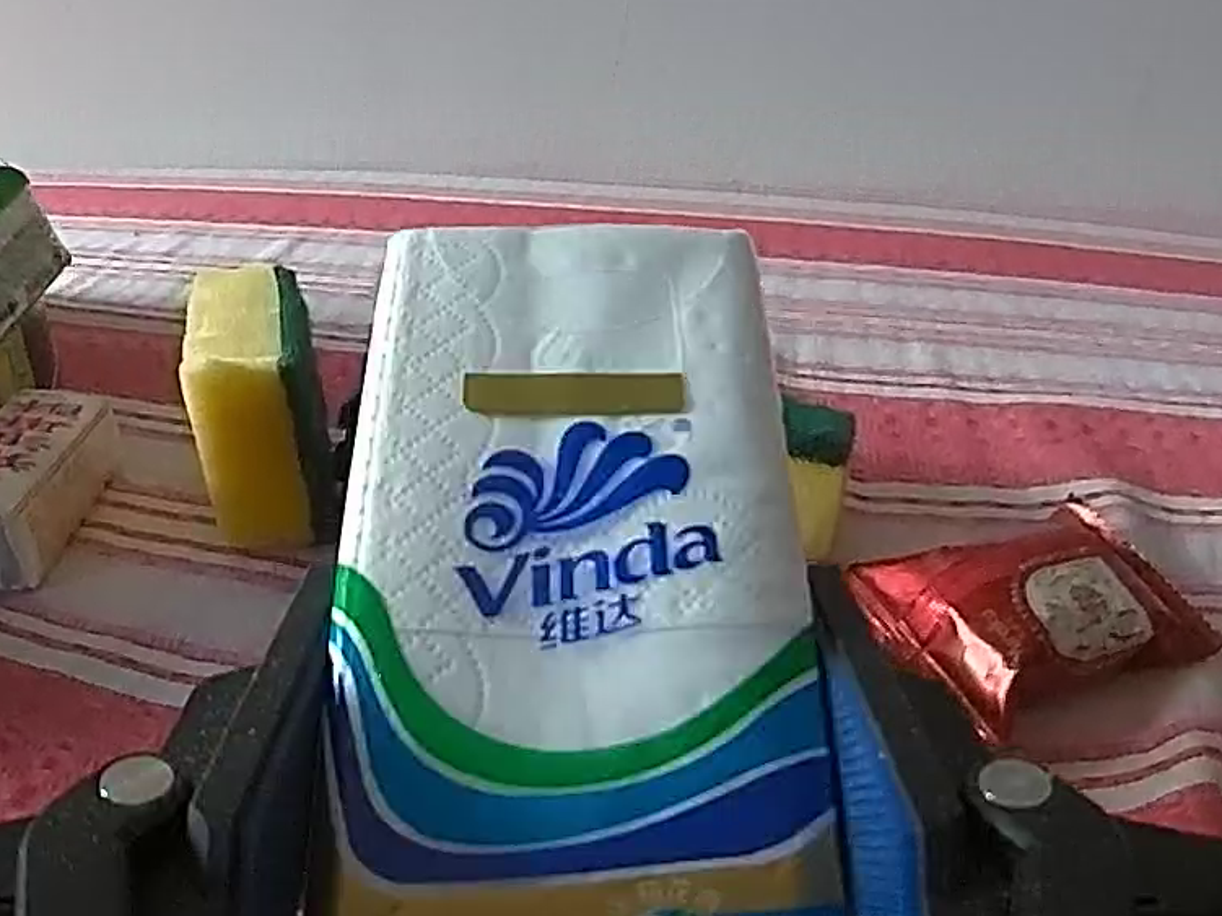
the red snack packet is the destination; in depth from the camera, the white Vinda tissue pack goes farther
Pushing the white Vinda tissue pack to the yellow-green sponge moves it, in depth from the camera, farther
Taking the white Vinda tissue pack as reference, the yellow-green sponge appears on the left side in the photo.
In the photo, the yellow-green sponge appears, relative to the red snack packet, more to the left.
